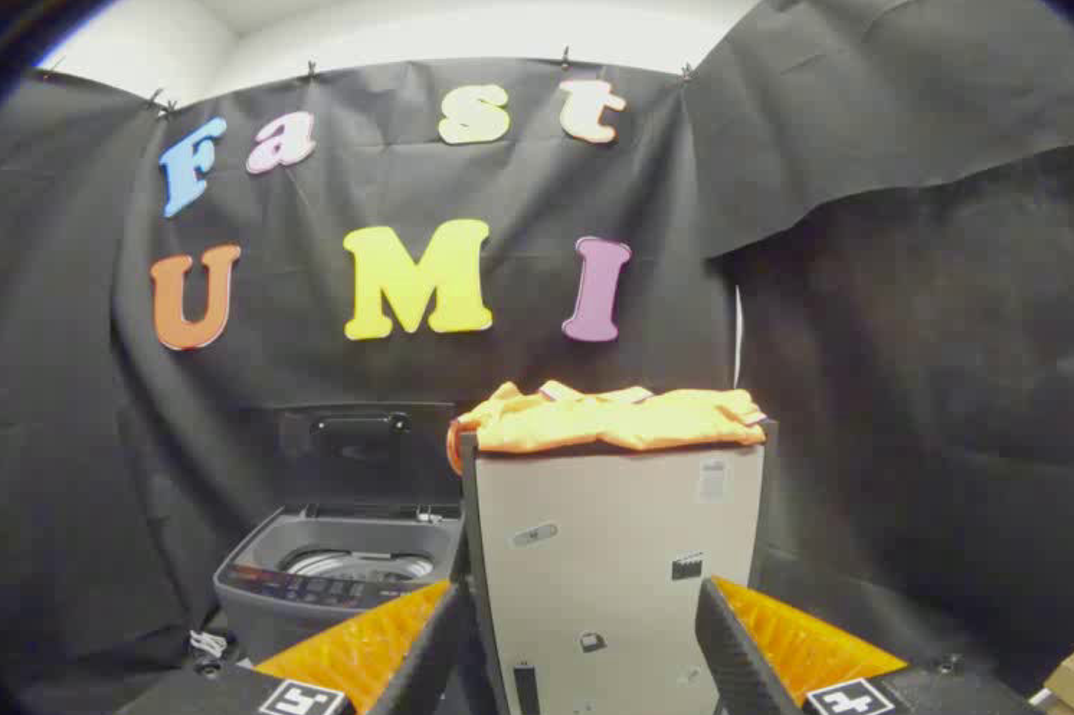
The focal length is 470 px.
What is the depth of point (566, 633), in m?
0.54
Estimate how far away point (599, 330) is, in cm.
114.7
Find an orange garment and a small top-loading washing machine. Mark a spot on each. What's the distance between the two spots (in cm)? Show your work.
Orange garment: pixel (524, 423), depth ≈ 50.8 cm
Small top-loading washing machine: pixel (364, 541), depth ≈ 76.6 cm
Gap in the image plane ≈ 44.0 cm
Depth gap = 76.6 - 50.8 = 25.8 cm
Total distance = sqrt(gap in the image plane^2 + depth gap^2) = sqrt(44.0^2 + 25.8^2) = 51.0 cm
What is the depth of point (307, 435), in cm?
74.6
